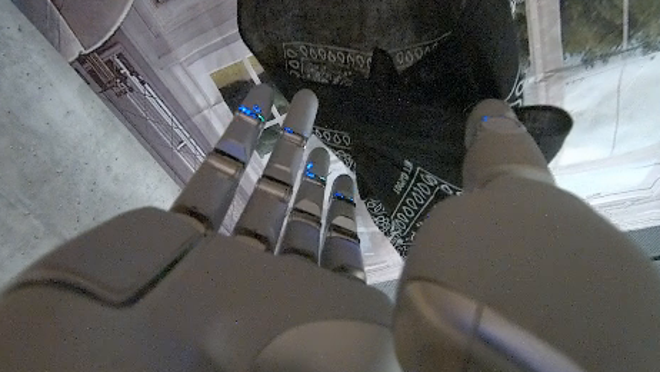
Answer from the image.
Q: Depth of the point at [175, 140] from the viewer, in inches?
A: It's roughly 25.1 inches from the lens.
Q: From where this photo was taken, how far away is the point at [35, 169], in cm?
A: Estimated at 51.8 centimetres.
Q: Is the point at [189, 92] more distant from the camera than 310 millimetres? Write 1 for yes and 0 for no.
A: 1
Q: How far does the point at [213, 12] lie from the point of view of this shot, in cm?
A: Depth: 50.5 centimetres.
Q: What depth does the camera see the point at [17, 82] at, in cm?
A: It's about 52.4 centimetres away.
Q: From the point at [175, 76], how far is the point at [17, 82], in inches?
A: Best guess: 10.5 inches.
